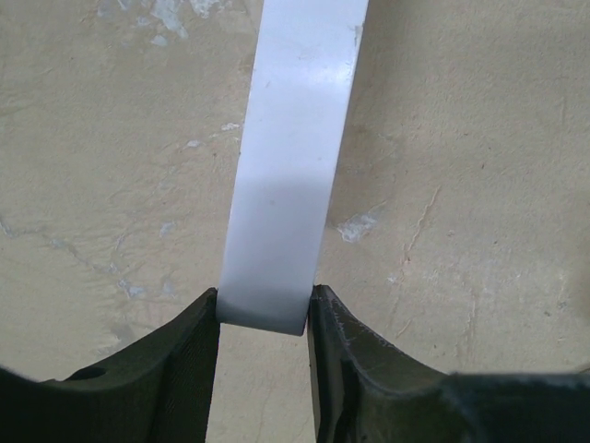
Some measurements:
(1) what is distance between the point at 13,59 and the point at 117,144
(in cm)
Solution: Around 7.4 centimeters
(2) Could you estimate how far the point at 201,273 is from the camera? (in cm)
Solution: Around 22.8 centimeters
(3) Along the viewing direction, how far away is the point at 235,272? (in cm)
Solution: Around 12.6 centimeters
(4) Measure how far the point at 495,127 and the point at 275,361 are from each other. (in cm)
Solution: Around 17.2 centimeters
